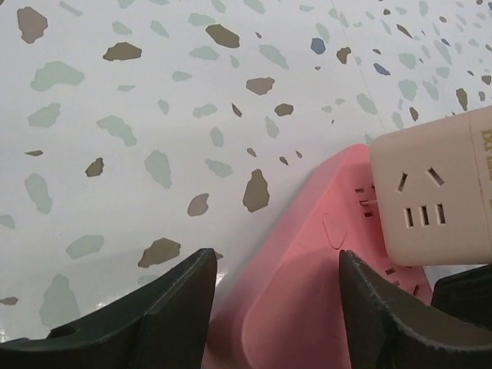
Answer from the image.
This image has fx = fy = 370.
What left-right shift would put the TCP in line with the pale beige plastic cube adapter @ (463, 181)? I need it in cm. Round it. Don't use digits.

Seven centimetres right

How far does the pale beige plastic cube adapter @ (463, 181) lie from the point of view of this shot? I need it in cm. Round it. Don't use digits.

Thirteen centimetres

